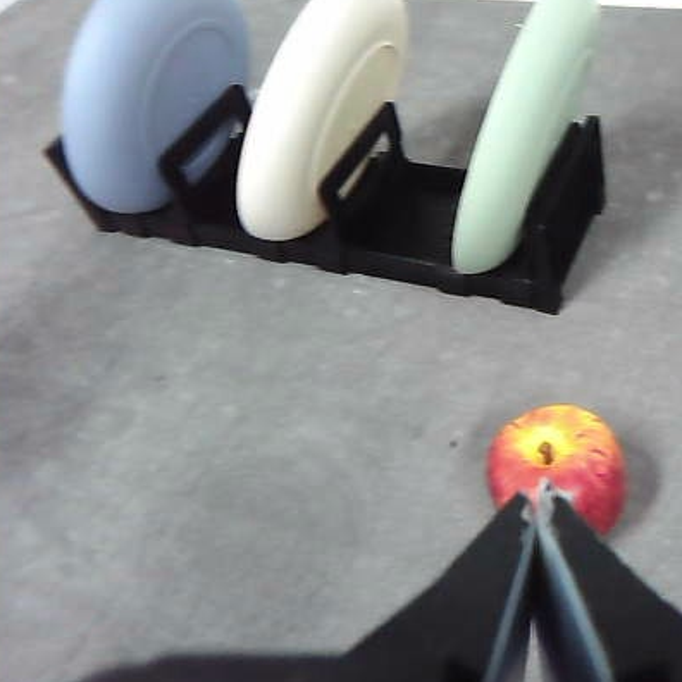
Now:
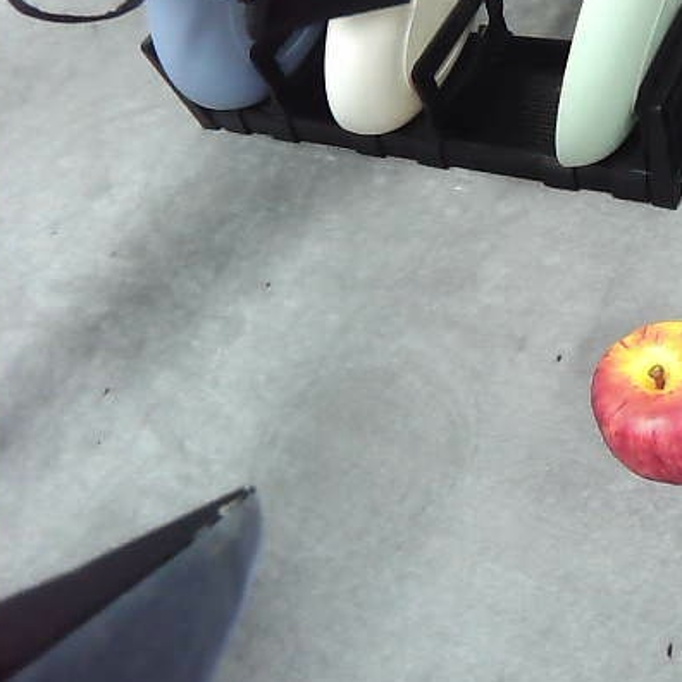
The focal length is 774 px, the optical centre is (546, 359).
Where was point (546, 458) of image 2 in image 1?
[441, 537]
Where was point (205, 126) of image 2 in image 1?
[100, 229]
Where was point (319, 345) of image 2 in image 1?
[214, 435]
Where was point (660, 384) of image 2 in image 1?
[548, 459]
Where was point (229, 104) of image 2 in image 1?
[132, 207]
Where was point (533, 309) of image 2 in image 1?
[428, 400]
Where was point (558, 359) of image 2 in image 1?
[453, 445]
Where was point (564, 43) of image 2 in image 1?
[455, 171]
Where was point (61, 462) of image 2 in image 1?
out of view
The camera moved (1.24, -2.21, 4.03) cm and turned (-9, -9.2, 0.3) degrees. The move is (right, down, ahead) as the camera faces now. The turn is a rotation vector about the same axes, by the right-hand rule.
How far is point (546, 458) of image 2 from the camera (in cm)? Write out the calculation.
Same point in image 1: (441, 537)
Lens distortion: small
With the camera's turn undone = (441, 537) rotated by (9, 9.2, -0.3) degrees = (568, 411)
Parallax in y = 411 - 458 = -47 px
Pixels from centre = 411 - 359 = 52 px
Depth = (focal length * move down - pixels from centre * move ahead) / parallax = (774 * (-2.21) - 52 * 4.03) / (-47) = (-1710.54 - 209.56) / (-47) = -1920.1 / (-47) = 40.9 cm
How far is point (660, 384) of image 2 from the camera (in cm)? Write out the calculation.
Same point in image 1: (548, 459)
Lens distortion: small
With the camera's turn undone = (548, 459) rotated by (9, 9.2, -0.3) degrees = (673, 337)
Parallax in y = 337 - 384 = -47 px
Pixels from centre = 337 - 359 = -22 px
Depth = (focal length * move down - pixels from centre * move ahead) / parallax = (774 * (-2.21) - (-22) * 4.03) / (-47) = (-1710.54 - (-88.66)) / (-47) = -1621.88 / (-47) = 34.5 cm
